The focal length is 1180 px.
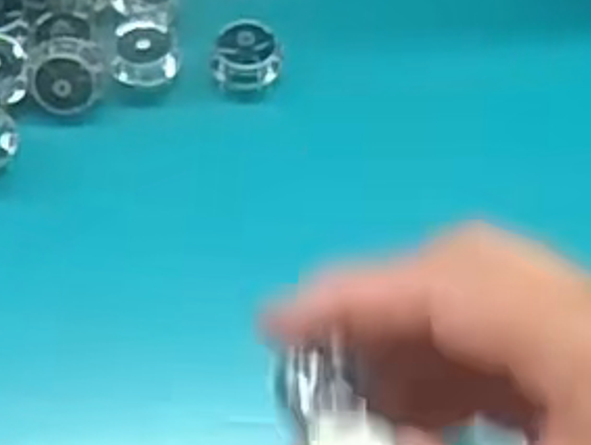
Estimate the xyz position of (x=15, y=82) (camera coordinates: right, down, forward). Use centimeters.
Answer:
(-9.3, -4.7, 38.5)

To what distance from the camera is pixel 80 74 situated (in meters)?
0.379

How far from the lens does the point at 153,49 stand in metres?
0.390

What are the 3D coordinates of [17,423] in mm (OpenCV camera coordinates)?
(-80, 58, 333)

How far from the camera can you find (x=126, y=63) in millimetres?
390

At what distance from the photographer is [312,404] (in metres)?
0.262

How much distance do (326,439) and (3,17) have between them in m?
0.213

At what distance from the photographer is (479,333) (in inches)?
9.95

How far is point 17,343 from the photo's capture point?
347 mm

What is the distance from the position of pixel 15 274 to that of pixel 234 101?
96 millimetres

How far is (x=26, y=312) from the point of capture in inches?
13.90

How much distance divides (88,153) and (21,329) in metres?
0.065

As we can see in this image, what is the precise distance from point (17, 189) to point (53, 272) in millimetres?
32

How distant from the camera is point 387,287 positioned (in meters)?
0.262

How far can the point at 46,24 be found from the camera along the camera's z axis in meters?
0.393

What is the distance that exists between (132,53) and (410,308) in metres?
0.170

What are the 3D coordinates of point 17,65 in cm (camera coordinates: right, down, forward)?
(-9.2, -5.2, 38.7)
